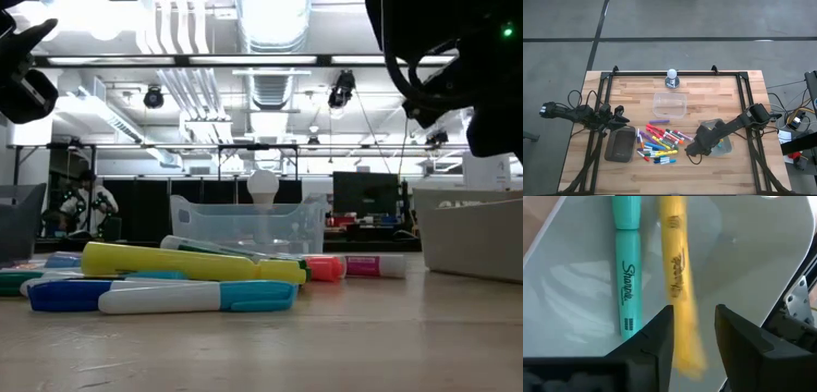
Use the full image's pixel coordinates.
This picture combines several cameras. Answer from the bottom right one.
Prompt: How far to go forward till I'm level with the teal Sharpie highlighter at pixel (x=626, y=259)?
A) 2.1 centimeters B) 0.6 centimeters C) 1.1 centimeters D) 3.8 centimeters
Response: D

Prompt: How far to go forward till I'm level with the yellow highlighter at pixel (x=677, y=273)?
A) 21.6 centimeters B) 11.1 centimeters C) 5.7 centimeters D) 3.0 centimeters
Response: D

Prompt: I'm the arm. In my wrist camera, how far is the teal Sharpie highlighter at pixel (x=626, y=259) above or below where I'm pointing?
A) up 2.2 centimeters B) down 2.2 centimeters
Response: A

